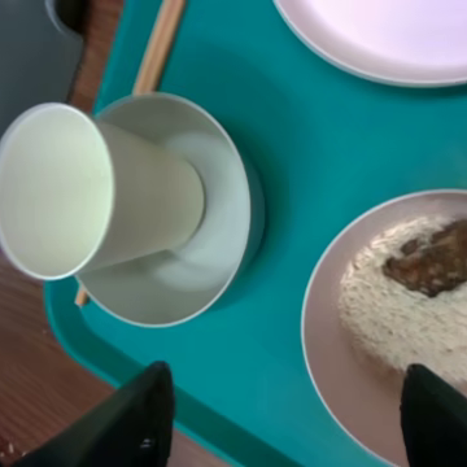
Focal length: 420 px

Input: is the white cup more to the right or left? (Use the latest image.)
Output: Left
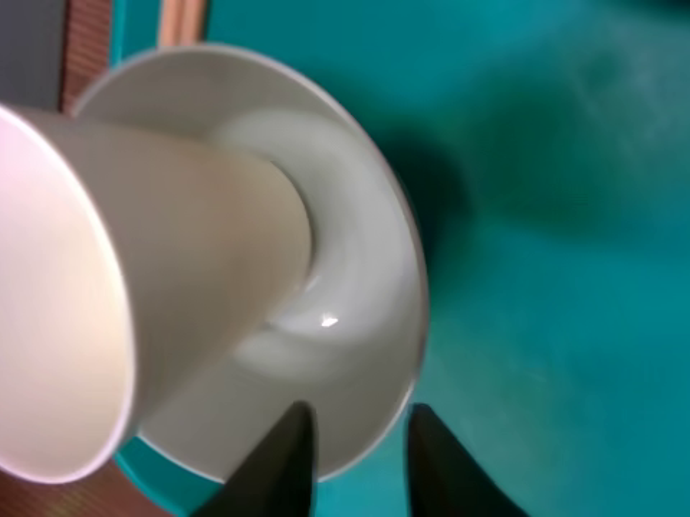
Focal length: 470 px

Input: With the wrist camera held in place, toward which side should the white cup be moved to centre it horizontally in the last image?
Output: Right
